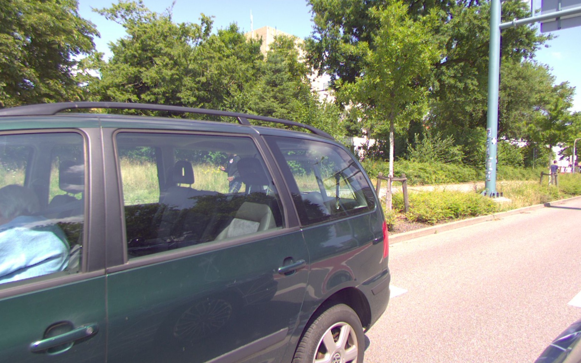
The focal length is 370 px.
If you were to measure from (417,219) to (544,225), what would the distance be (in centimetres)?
326

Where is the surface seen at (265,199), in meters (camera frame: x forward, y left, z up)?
(3.80, 0.27, -0.18)

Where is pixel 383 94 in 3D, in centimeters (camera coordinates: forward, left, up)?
(890, -221, 201)

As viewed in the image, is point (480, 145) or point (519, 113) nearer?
point (480, 145)

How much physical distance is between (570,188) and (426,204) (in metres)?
13.8

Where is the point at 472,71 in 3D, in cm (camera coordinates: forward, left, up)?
(2453, -1186, 693)

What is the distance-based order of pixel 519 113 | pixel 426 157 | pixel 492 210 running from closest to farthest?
pixel 492 210 → pixel 426 157 → pixel 519 113

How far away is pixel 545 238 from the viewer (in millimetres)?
7939

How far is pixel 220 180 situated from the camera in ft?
7.44

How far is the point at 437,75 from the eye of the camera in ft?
78.5

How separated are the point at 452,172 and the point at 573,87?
2269 centimetres

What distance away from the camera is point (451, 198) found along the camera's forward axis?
1006 centimetres

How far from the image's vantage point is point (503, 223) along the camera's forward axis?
986 centimetres

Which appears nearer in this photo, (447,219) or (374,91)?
(374,91)

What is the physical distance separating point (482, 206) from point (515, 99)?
29.6 metres

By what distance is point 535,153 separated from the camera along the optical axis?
37.7 m

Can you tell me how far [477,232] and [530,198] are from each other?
6.84 m

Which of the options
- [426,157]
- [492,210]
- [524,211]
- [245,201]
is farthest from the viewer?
[426,157]

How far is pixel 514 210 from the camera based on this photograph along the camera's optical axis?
12.1 meters

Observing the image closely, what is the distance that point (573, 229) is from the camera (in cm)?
915

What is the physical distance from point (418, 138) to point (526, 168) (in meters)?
16.7

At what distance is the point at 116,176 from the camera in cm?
151

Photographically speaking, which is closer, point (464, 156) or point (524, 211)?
point (524, 211)
